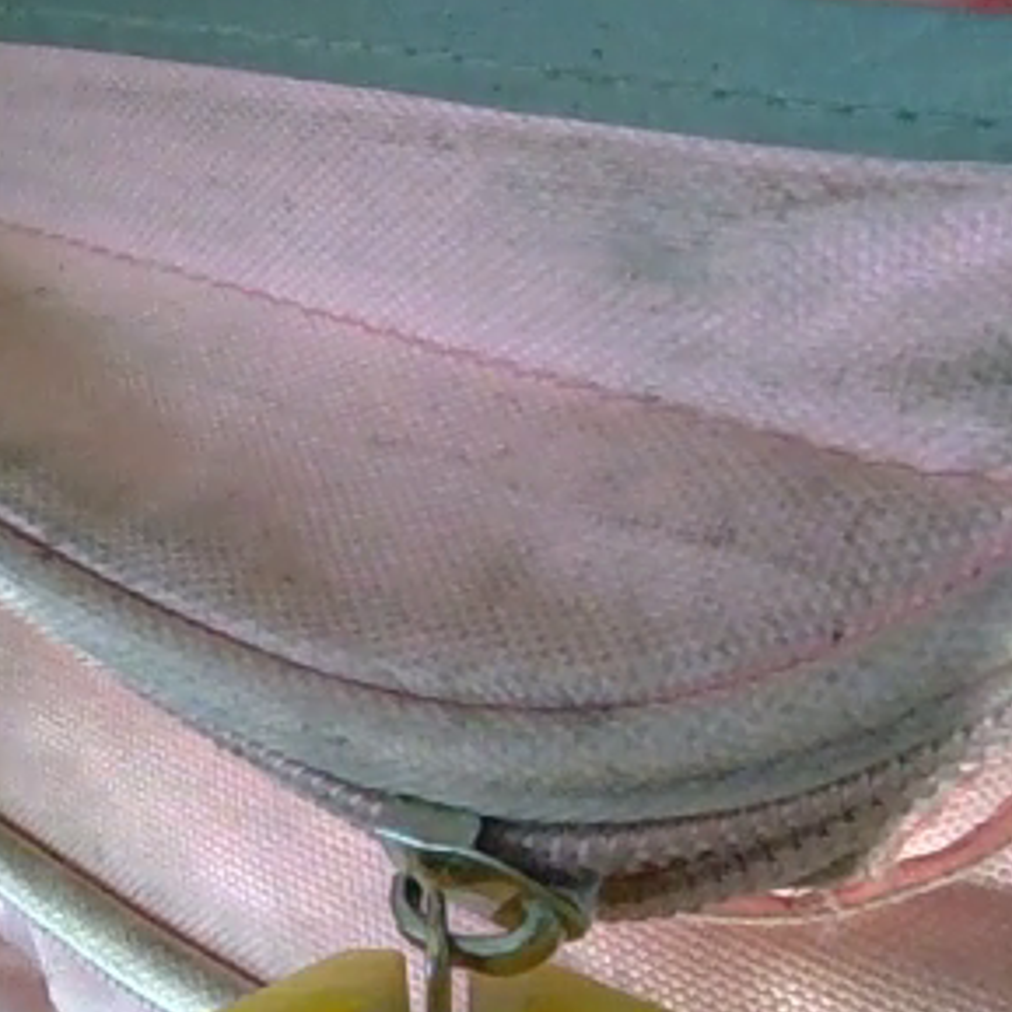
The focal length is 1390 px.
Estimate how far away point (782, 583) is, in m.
0.086
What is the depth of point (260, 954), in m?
0.120
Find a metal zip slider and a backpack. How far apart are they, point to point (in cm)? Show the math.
Metal zip slider: pixel (446, 870), depth: about 8.8 cm
Backpack: pixel (250, 229), depth: about 12.3 cm
Difference in the image plane: about 5.1 cm
Depth difference = 12.3 - 8.8 = 3.5 cm
Straight-line distance = sqrt(difference in the image plane^2 + depth difference^2) = sqrt(5.1^2 + 3.5^2) = 6.2 cm
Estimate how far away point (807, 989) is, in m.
0.110
